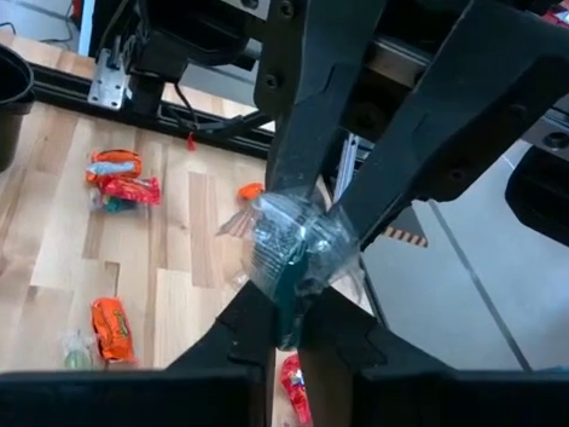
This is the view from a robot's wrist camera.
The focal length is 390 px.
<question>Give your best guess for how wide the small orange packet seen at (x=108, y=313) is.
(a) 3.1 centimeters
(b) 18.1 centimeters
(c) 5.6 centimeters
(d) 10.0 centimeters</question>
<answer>(a) 3.1 centimeters</answer>
